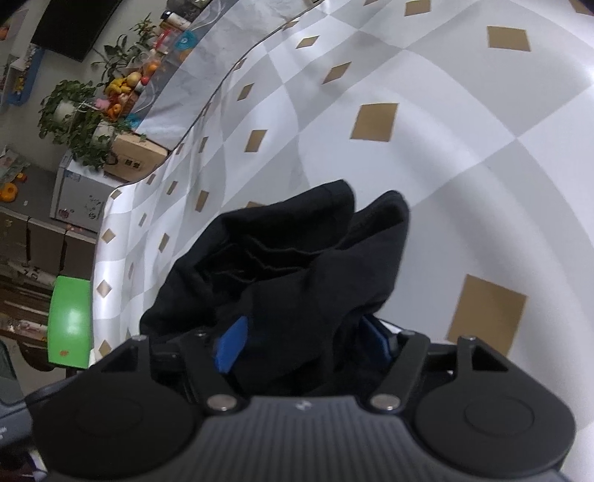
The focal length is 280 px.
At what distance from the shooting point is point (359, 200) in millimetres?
218

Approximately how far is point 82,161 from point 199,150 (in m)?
1.35

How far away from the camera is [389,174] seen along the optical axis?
20.4cm

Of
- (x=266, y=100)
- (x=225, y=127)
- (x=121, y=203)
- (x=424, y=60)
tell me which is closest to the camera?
(x=424, y=60)

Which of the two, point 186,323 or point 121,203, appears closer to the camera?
point 186,323

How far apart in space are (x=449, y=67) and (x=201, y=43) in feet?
4.70

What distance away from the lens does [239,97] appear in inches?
20.52

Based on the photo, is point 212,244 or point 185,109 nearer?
point 212,244

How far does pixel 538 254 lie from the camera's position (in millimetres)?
119

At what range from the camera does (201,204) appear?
19.92 inches

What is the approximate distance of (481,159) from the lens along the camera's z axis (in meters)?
0.15

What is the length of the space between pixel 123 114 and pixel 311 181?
1.67m

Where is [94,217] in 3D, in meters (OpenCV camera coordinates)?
(-1.510, -0.279, 1.572)

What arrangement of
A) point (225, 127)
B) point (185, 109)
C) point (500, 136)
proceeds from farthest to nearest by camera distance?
point (185, 109), point (225, 127), point (500, 136)

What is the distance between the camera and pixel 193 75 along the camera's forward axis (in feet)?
3.89

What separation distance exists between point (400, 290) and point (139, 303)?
607 millimetres

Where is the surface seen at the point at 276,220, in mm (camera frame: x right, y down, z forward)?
(-17, -22, 172)

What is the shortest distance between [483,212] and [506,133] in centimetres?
6.7

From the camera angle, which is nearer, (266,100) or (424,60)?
(424,60)

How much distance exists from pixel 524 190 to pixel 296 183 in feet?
0.68

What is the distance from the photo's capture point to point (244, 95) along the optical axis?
1.664 ft

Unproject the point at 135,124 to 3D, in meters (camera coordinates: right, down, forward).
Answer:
(-1.005, -0.787, 1.292)

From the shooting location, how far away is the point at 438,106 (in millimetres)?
184
